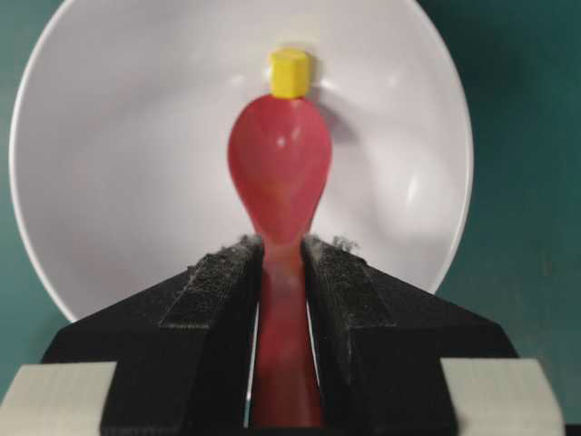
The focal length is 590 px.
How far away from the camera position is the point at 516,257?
0.25 meters

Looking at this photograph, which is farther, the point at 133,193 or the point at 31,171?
the point at 133,193

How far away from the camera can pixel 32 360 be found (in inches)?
10.99

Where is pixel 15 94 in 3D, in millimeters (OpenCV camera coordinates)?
(-122, -59, 266)

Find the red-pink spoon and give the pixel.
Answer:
[280, 173]

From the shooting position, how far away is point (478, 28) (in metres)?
0.24

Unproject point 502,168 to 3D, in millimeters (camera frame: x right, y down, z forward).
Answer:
(89, -24, 245)

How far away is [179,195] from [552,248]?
157 millimetres

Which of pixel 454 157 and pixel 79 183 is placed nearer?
pixel 454 157

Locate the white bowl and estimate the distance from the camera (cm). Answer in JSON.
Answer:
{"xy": [110, 182], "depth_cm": 22.8}

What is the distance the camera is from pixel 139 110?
23.1cm

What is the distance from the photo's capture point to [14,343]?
28.0 cm

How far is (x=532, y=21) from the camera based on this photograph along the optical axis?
0.24 metres

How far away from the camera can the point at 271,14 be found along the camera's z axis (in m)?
0.22

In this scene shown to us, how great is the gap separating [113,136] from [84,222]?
0.04m

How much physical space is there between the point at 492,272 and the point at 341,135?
87 millimetres

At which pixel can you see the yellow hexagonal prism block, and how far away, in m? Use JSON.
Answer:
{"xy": [290, 74], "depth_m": 0.210}

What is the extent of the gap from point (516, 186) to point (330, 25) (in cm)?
10.2

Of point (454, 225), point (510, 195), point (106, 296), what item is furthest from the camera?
point (510, 195)

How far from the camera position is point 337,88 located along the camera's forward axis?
0.23 metres
